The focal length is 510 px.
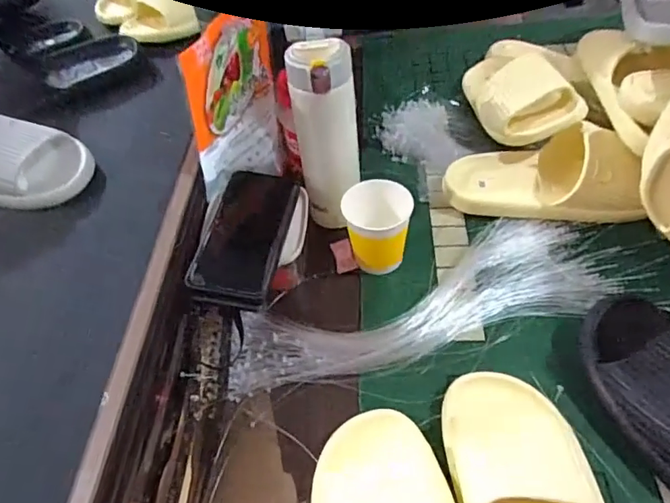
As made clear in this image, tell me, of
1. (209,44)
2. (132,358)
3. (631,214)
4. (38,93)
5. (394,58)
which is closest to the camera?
(132,358)

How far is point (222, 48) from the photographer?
1.665 ft

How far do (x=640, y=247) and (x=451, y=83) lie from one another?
38.3cm

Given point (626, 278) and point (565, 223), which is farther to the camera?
point (565, 223)

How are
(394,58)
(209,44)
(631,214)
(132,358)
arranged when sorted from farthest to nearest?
(394,58) → (631,214) → (209,44) → (132,358)

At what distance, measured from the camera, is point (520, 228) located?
57.1cm

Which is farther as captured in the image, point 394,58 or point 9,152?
point 394,58

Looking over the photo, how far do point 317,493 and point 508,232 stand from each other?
33.8 cm

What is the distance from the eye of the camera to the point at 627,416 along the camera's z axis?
1.345 ft

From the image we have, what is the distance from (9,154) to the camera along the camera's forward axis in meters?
0.52

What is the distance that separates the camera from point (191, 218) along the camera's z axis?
1.733 feet

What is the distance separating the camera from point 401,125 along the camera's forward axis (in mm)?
679

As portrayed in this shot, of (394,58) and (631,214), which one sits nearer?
(631,214)

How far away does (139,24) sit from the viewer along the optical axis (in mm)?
733

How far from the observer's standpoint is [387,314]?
20.87 inches

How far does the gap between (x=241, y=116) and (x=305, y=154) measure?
101 millimetres

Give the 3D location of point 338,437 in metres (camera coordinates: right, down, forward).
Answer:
(0.003, 0.156, 0.428)

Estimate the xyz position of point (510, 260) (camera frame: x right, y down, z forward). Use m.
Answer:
(0.185, 0.010, 0.540)

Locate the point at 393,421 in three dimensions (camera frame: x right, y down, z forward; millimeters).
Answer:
(49, 144, 432)

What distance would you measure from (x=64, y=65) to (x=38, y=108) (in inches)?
2.83

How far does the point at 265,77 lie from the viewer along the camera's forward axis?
608mm

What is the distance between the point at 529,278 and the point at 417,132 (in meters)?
0.25

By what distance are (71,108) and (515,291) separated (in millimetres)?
602
